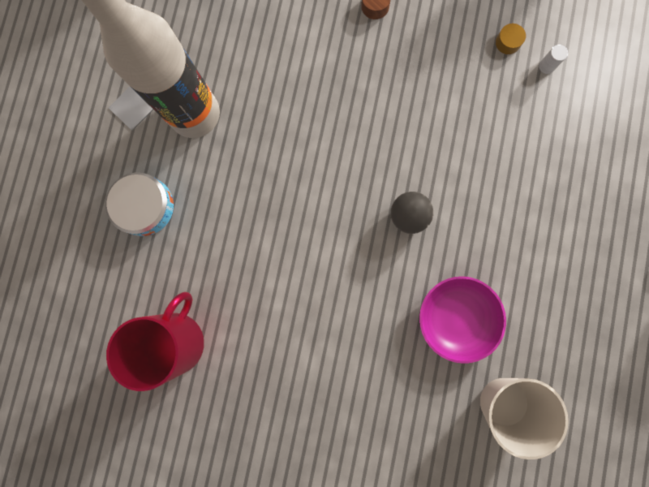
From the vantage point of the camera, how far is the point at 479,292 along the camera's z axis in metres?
0.616

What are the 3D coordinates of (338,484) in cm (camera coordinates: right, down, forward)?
(1.9, 32.0, 60.8)

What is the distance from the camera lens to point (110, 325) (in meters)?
0.640

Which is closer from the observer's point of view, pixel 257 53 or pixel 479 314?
pixel 479 314

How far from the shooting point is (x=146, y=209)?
0.621m

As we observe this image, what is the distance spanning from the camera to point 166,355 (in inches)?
24.78

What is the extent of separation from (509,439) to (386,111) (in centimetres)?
46.4

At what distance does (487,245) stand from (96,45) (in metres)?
0.643

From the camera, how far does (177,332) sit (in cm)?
54.8

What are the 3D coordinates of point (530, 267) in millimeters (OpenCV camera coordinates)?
(283, 33, 631)

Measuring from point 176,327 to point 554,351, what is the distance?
1.625 ft

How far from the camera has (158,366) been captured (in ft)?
2.061

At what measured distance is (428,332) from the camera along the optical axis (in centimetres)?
61.1

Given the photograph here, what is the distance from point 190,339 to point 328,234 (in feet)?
0.755

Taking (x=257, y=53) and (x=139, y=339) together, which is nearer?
(x=139, y=339)

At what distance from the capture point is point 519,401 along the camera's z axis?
60.8cm

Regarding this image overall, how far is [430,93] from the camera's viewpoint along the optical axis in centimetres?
66.1

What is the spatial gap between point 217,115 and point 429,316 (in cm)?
41.1

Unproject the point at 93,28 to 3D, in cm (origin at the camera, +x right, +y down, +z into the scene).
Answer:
(-34.7, -32.2, 68.9)

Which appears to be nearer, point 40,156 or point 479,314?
point 479,314

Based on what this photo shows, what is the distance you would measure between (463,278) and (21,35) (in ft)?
2.427
